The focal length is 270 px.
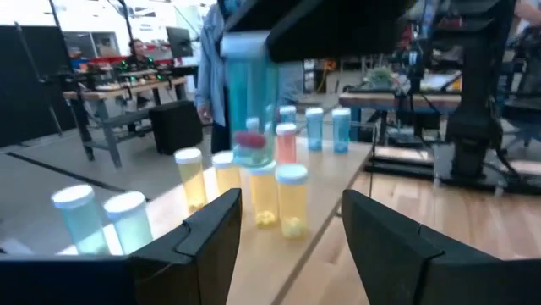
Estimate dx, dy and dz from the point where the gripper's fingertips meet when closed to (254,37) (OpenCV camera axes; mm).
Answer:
(-18, -71, 12)

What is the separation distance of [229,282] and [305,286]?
0.321 m

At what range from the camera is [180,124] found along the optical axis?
333.0cm

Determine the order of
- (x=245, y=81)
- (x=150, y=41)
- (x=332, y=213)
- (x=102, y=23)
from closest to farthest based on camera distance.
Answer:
(x=245, y=81) → (x=332, y=213) → (x=102, y=23) → (x=150, y=41)

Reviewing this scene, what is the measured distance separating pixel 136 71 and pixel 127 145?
1.012 metres

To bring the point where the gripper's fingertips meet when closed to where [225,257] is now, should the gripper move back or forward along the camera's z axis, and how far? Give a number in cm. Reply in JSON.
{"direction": "back", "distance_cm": 3.1}

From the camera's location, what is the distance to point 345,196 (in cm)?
10.4

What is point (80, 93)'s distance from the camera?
301.0 centimetres

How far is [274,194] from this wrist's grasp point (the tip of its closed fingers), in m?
0.143

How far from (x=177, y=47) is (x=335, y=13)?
419.4cm

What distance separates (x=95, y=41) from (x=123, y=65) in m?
0.763

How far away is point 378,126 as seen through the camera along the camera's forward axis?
2.667 metres

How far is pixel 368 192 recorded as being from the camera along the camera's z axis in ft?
1.929

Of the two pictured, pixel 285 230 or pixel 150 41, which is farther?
pixel 150 41

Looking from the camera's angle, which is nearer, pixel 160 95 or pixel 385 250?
pixel 385 250

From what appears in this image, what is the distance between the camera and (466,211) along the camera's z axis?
1.630 ft

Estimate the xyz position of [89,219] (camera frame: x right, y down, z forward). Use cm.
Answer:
(-14.8, 5.2, 21.9)

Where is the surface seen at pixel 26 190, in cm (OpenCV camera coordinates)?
(-238.6, 34.4, 263.1)

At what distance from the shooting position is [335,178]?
0.343 metres

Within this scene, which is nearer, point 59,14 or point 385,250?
point 385,250

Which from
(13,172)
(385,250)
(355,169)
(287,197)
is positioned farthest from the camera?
(13,172)

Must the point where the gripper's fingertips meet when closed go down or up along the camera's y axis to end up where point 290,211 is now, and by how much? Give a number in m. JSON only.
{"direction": "down", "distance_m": 0.029}

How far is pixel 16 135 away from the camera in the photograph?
3517 millimetres

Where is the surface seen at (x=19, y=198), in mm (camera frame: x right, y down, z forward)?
(-2298, 400, 2467)

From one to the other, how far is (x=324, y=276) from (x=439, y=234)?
0.348 meters

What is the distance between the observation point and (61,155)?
3565 millimetres

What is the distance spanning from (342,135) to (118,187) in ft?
8.802
